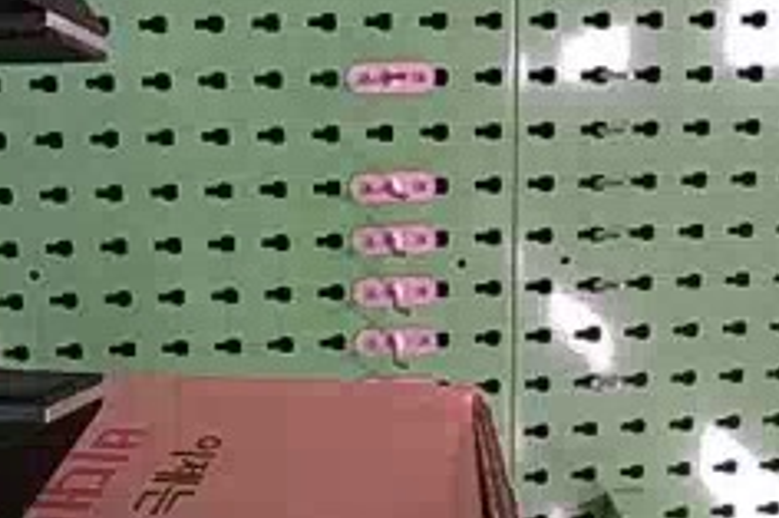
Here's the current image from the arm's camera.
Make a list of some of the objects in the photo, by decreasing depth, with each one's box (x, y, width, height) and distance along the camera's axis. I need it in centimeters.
- pink hook plate: [356, 330, 86, 30], 69.0 cm
- pink hook plate: [353, 277, 89, 33], 67.9 cm
- pink hook plate: [353, 224, 86, 33], 67.0 cm
- pink hook plate: [350, 172, 92, 33], 65.9 cm
- pink hook plate: [347, 63, 89, 33], 63.8 cm

